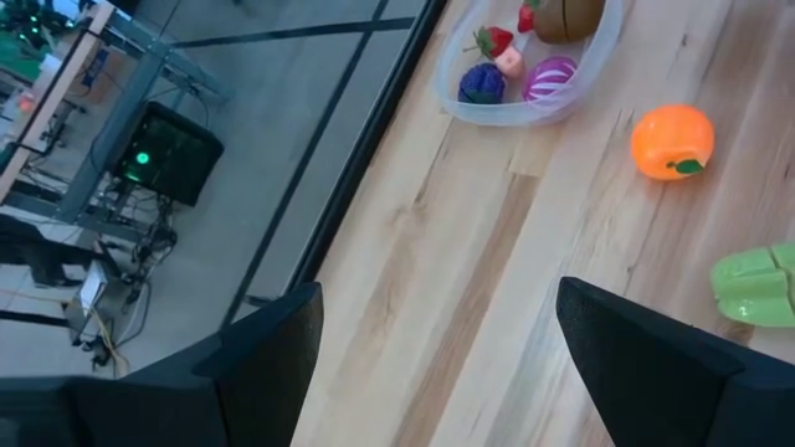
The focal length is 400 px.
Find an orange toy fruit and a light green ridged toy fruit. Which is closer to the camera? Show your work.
Orange toy fruit: at (672, 143), depth ≈ 28.2 cm
Light green ridged toy fruit: at (752, 277), depth ≈ 24.1 cm
Compare the depths: 24.1 < 28.2
Closer: light green ridged toy fruit
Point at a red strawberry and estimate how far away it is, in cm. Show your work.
Location: (492, 37)
Endpoints: (481, 51), (502, 29)
Apparent size = √((502 − 481)² + (51 − 29)²) = 30 px
Physical size ≈ 3.1 cm
Depth = focal length × physical size ÷ apparent size = 400 × 3.1 ÷ 30 = 41.3 cm
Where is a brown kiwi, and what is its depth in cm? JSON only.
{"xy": [567, 19], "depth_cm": 37.0}
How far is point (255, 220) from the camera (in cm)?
216.7
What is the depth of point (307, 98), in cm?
228.0
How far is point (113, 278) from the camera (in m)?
2.74
